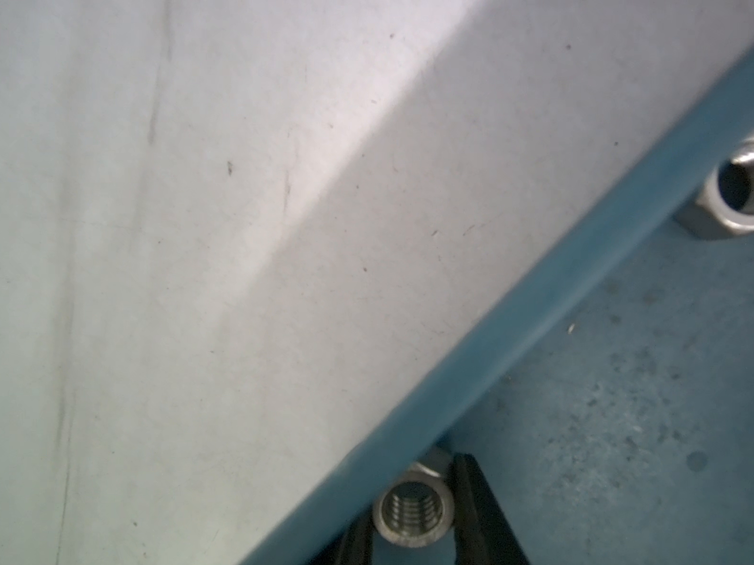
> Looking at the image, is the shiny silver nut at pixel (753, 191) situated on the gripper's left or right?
Right
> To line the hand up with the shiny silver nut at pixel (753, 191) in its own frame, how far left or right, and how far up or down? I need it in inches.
Right by 3.7 inches / up by 2.8 inches
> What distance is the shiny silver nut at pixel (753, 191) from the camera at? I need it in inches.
3.3 inches
